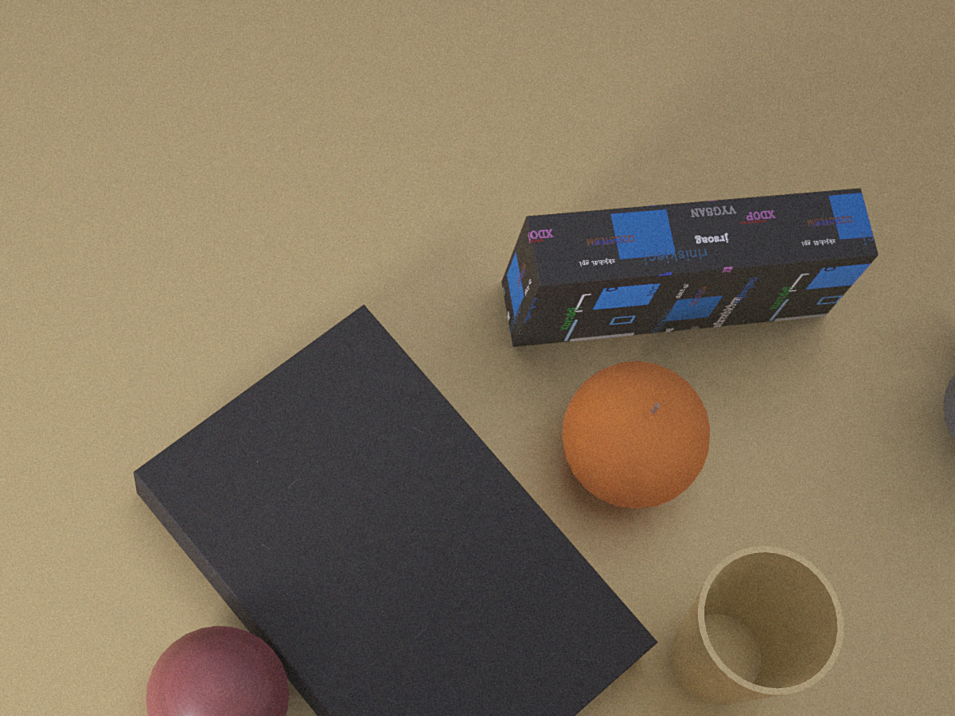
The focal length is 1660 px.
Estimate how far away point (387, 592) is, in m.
0.808
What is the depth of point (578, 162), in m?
0.953
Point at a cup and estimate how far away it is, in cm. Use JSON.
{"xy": [758, 628], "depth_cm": 85.4}
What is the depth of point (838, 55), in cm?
100.5
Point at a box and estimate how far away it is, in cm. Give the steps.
Location: (684, 266)
Endpoints: (501, 283), (875, 246)
Size in the image = √((875 - 501)² + (283 - 246)²) = 376 px
True size ≈ 19.8 cm
Distance from the camera = focal length · true size / size in the image = 1660 · 19.8 / 376 = 87.4 cm
